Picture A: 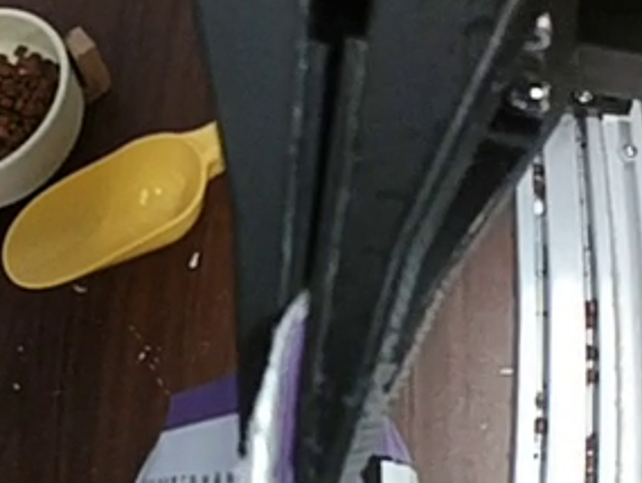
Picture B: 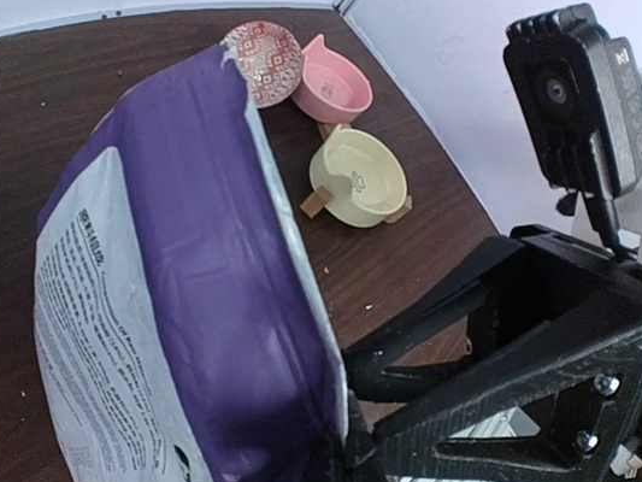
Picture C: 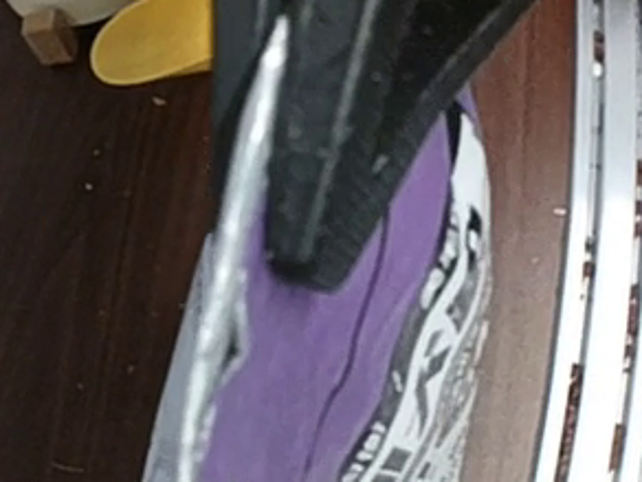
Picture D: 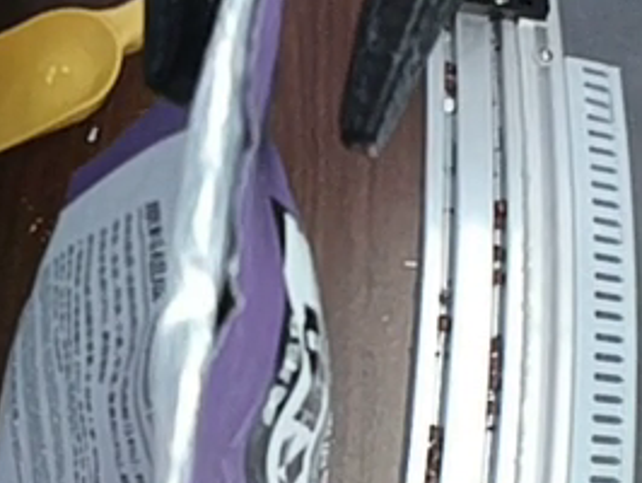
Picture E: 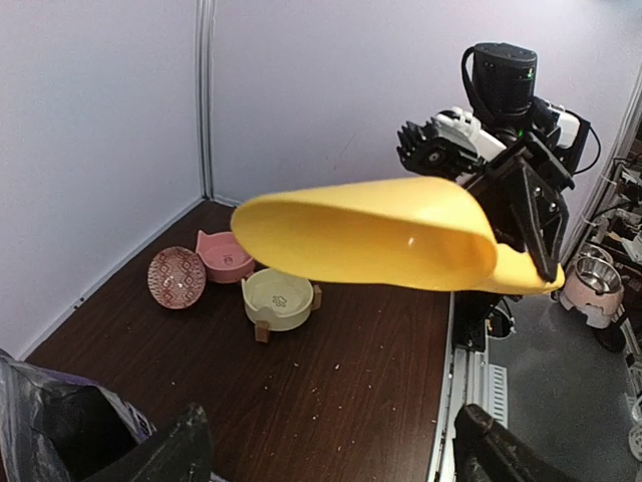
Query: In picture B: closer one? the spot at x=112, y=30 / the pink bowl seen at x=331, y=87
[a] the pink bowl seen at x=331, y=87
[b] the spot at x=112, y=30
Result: b
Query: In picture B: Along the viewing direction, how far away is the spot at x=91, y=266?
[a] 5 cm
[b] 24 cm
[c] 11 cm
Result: c
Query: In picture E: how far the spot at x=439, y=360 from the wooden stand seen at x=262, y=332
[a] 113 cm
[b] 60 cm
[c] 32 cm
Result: c
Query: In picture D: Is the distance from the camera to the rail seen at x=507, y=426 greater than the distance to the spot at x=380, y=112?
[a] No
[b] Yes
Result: b
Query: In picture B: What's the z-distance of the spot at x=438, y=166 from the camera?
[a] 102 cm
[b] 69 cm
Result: b
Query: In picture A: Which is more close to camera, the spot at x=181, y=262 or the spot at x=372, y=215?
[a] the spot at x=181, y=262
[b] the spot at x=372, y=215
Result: b
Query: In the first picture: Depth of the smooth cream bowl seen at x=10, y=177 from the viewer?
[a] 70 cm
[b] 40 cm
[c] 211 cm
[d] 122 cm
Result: b
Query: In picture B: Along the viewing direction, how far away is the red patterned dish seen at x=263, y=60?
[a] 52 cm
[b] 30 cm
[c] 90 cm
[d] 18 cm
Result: a
